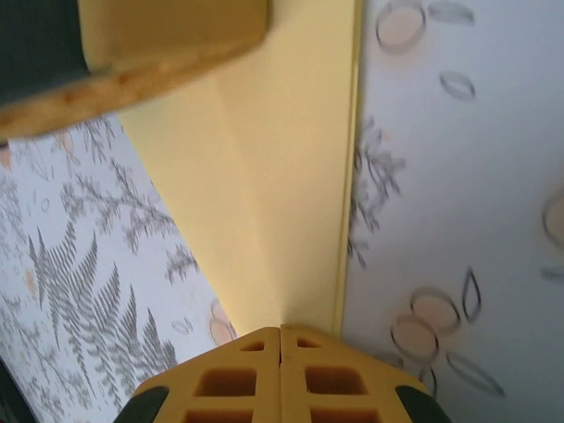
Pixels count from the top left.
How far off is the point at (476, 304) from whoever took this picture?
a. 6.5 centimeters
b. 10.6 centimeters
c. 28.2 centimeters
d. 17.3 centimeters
a
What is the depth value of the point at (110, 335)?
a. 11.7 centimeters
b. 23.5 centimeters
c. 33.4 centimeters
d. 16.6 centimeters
d
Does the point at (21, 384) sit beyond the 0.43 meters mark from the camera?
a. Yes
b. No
b
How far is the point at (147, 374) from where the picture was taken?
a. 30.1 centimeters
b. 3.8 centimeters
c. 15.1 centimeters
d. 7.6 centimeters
c
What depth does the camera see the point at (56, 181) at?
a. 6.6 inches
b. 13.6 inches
a
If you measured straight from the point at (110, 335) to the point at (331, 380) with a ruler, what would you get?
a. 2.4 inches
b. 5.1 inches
b
